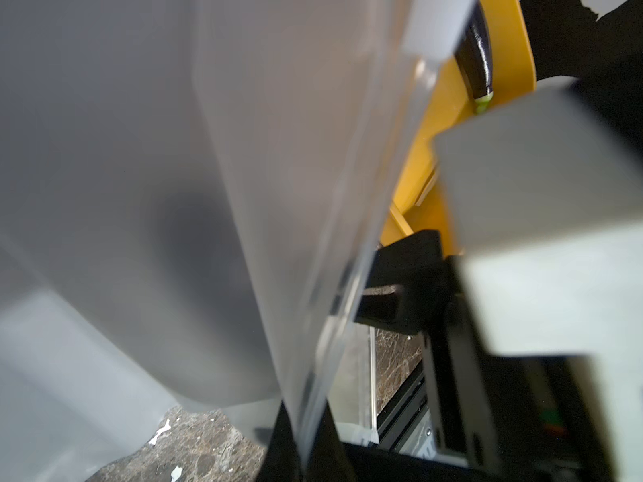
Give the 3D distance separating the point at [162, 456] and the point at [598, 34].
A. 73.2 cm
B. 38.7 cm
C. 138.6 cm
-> A.
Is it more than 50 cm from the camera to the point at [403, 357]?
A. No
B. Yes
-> A.
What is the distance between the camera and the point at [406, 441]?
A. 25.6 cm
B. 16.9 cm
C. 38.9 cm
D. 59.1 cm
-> C.
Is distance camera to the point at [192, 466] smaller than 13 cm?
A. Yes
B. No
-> B.
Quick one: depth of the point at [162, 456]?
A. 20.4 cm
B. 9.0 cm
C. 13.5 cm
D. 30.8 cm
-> A.
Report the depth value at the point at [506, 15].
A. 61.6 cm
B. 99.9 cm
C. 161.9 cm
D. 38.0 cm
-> D.
